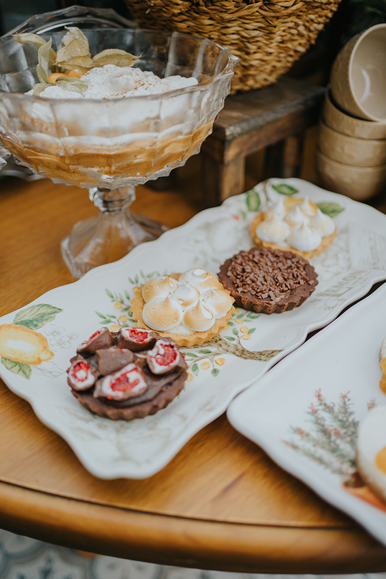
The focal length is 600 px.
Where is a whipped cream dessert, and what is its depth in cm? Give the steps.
Position in the image: (119, 84)
Edge pixels: (25, 93), (195, 78)
Apparent size = sqrt((195 - 25)^2 + (93 - 78)^2) = 171 px
Real size ≈ 14.0 cm
Depth = focal length * real size / apparent size = 600 * 14.0 / 171 = 49.1 cm
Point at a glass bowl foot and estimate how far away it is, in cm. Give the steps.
Position in the image: (106, 236)
Edge pixels: (63, 257), (149, 217)
Apparent size = sqrt((149 - 63)^2 + (257 - 217)^2) = 95 px
Real size ≈ 9.4 cm
Depth = focal length * real size / apparent size = 600 * 9.4 / 95 = 59.4 cm
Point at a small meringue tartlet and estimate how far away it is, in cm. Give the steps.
Position in the image: (183, 307)
Edge pixels: (131, 306), (233, 308)
Apparent size = sqrt((233 - 131)^2 + (308 - 306)^2) = 102 px
Real size ≈ 8.3 cm
Depth = focal length * real size / apparent size = 600 * 8.3 / 102 = 48.8 cm
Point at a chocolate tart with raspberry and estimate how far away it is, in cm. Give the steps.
Position in the image: (126, 373)
Edge pixels: (67, 377), (186, 367)
Apparent size = sqrt((186 - 67)^2 + (377 - 367)^2) = 119 px
Real size ≈ 8.4 cm
Depth = focal length * real size / apparent size = 600 * 8.4 / 119 = 42.4 cm
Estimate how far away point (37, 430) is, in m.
0.428
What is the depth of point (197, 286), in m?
0.504
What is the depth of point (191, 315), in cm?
47.7
